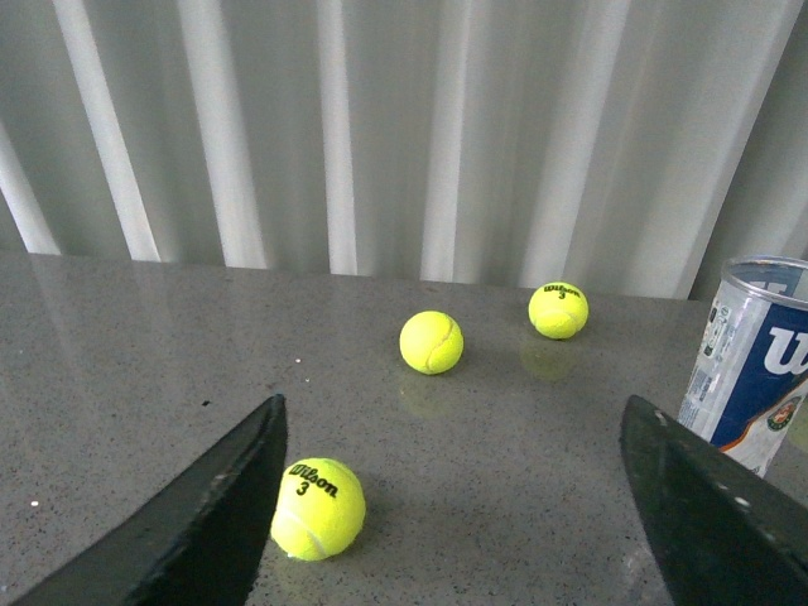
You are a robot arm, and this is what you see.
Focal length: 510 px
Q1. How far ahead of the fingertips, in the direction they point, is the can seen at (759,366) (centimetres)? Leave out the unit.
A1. 17.2

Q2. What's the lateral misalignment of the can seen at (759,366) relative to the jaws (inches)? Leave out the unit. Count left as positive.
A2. -8.3

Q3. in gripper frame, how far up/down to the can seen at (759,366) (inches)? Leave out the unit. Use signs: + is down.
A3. 4.5

